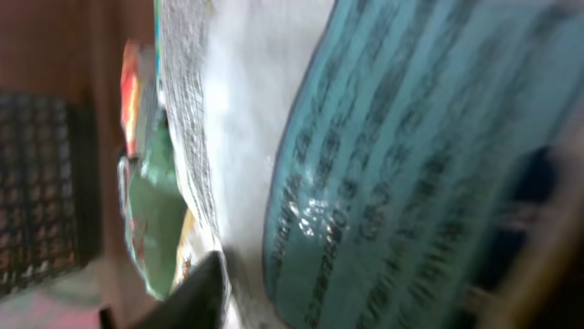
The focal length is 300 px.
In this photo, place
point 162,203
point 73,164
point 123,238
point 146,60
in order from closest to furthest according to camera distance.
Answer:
point 162,203 < point 146,60 < point 123,238 < point 73,164

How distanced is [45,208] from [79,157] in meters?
0.105

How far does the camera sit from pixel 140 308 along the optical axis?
0.380 metres

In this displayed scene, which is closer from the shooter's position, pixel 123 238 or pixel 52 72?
pixel 123 238

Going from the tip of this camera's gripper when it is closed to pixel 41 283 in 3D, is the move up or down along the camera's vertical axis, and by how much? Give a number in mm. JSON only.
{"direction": "down", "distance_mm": 191}

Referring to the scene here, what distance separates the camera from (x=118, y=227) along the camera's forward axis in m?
0.455

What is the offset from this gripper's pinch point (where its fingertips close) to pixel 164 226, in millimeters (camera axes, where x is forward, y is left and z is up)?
(89, 77, -4)

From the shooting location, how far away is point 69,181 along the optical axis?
1.759 feet

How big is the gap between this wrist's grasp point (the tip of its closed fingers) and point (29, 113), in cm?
59.2

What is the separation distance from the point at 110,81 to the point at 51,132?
0.196 meters

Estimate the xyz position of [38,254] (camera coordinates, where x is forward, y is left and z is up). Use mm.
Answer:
(533, 456, -166)

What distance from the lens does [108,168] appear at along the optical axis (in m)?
0.486

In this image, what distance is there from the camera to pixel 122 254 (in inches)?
17.55

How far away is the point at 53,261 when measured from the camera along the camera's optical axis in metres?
0.551

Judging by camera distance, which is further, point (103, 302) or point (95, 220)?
point (103, 302)

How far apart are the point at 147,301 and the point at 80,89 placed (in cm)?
57.6

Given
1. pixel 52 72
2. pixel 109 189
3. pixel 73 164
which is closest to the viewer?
pixel 109 189

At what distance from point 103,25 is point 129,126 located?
303mm

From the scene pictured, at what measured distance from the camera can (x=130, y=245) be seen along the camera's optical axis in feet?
0.592

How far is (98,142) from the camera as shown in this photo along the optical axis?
54.3 cm

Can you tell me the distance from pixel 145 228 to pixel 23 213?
49.3 centimetres

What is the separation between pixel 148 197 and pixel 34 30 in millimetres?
851

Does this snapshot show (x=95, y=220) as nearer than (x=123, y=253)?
No

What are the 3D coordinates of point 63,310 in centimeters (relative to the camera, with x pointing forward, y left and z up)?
(91.6, 70.6, -45.9)

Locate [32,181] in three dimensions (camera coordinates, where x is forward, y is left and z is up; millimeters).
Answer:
(499, 437, -31)

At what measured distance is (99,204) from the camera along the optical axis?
0.583 metres
